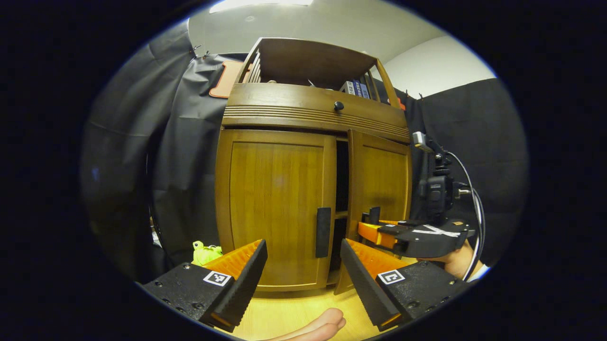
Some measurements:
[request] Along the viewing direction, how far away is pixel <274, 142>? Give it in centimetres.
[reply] About 32.2 cm.
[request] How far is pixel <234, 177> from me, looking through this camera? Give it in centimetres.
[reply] Roughly 30.0 cm from the viewpoint.
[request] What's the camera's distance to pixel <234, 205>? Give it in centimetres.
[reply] It's 29.6 cm away.
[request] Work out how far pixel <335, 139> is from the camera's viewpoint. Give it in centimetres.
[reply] That's 35.8 cm.
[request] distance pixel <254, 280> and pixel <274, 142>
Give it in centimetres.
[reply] My estimate is 29.3 cm.
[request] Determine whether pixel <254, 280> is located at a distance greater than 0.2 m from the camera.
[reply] no
